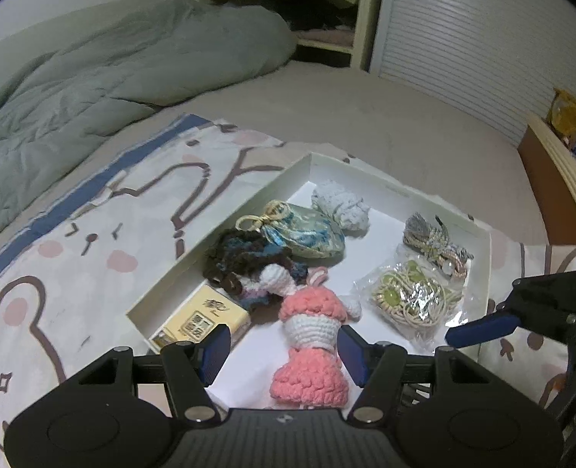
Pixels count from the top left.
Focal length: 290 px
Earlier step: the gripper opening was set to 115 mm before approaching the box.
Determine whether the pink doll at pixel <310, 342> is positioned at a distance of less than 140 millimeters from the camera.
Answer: no
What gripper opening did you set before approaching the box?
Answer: 115 mm
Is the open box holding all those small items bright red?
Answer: No, the open box is white.
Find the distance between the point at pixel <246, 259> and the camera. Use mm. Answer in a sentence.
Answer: The point at pixel <246, 259> sits 247 millimeters from the camera.
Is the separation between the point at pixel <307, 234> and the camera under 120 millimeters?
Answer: no
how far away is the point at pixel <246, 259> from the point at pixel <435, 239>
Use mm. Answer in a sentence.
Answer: The real-world distance between the point at pixel <435, 239> and the point at pixel <246, 259> is approximately 217 millimeters.
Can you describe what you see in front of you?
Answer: I see an open white box on a patterned sheet, holding a pink and white knitted-looking item, a small yellow box, a clear packet with something green inside, and several bunched soft items. My black gripper fingers are at the bottom of the view, and another black mechanical part is at the right. Grey-green bedding is bunched up at the upper left.
